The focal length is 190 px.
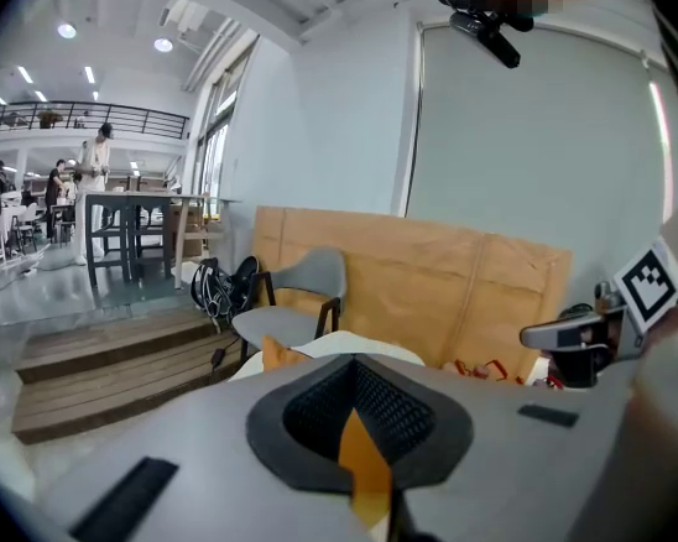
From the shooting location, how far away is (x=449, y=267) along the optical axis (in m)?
0.729

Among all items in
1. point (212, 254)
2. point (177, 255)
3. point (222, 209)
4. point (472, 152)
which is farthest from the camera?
point (212, 254)

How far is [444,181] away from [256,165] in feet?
5.320

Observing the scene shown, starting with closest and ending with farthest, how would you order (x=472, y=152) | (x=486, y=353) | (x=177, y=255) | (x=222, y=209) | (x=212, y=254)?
(x=486, y=353)
(x=472, y=152)
(x=177, y=255)
(x=222, y=209)
(x=212, y=254)

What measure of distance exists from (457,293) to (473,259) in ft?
0.544

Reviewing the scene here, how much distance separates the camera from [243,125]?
5.550ft

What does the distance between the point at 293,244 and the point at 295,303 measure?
421 mm

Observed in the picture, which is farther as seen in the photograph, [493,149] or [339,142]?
[339,142]

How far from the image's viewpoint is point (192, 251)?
2146mm

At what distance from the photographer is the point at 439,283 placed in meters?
0.763

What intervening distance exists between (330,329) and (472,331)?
64.3cm

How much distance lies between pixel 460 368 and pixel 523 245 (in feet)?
1.777

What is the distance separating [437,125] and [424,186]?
0.380 m

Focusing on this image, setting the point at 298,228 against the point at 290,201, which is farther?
the point at 290,201

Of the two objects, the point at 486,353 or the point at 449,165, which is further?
the point at 449,165

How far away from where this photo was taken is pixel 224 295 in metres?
1.153

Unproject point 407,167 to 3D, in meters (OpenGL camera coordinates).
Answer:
(0.382, 0.580, -0.914)

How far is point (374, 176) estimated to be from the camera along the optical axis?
904 millimetres

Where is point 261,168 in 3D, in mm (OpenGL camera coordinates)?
(-718, 922, -1504)

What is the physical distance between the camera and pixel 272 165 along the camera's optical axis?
1.401 m

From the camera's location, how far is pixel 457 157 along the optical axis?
784mm

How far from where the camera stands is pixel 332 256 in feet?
3.303

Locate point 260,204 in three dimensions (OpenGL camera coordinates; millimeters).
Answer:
(-708, 584, -1546)
